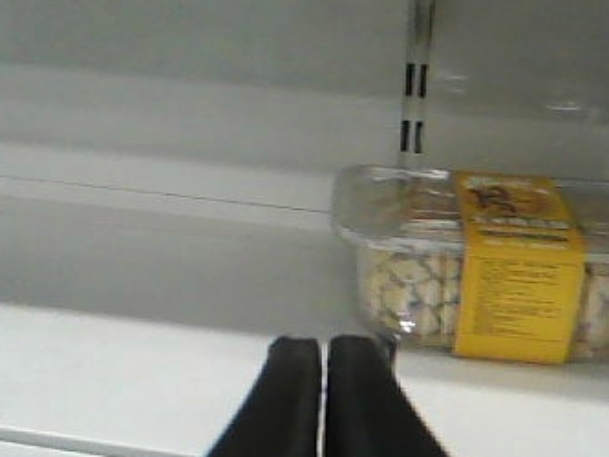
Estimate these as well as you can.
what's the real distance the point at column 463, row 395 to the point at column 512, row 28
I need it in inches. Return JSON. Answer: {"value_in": 12.3}
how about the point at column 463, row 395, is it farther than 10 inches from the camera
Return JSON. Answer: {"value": true}
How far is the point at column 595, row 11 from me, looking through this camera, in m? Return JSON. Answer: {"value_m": 0.699}
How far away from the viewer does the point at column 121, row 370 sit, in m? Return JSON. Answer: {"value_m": 0.584}
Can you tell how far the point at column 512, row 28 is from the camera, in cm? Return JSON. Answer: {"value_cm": 71.6}
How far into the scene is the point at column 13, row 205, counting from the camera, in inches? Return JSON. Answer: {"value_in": 33.5}
